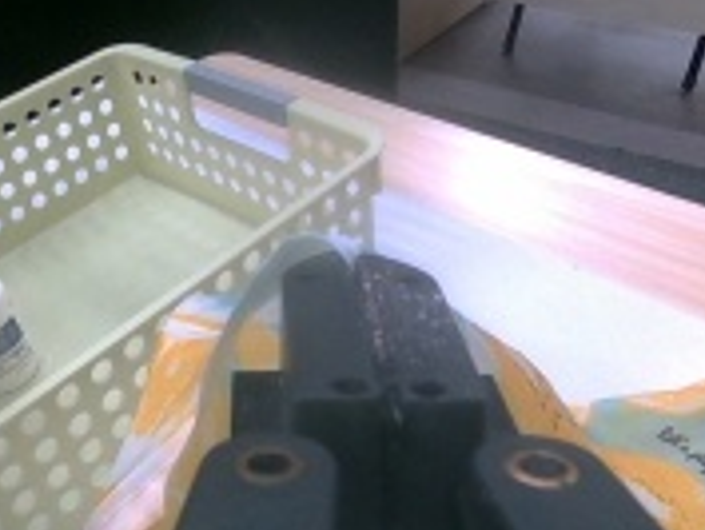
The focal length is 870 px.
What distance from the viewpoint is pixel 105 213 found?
503mm

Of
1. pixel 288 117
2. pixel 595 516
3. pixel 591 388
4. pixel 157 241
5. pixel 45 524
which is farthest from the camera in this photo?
pixel 157 241

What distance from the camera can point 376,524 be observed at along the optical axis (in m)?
0.081

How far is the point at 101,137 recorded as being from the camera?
1.655ft

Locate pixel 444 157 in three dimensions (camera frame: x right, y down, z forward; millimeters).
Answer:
(55, -66, 545)

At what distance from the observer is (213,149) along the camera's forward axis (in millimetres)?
470

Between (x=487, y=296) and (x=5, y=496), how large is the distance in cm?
23.3

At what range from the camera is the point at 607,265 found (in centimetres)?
45.1

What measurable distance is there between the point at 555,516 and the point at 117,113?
0.480 meters

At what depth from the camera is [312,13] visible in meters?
1.450

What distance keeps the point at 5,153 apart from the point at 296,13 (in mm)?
1044

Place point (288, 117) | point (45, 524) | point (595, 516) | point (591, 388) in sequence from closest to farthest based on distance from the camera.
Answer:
point (595, 516) < point (45, 524) < point (591, 388) < point (288, 117)

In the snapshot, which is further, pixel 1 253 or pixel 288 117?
pixel 1 253

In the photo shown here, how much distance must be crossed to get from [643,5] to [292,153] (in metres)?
1.289

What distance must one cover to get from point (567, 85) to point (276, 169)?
159.2cm

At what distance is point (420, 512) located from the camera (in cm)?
8.0

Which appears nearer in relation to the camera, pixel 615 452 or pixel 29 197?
pixel 615 452

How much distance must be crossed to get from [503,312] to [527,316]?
1.1 centimetres

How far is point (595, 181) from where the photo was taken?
0.510 m

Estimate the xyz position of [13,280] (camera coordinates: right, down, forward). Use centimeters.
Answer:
(-18.7, 0.9, 46.4)

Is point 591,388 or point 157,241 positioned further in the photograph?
point 157,241

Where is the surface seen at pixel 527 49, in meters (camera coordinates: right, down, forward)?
(0.399, -0.496, 2.049)

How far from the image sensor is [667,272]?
1.456 feet
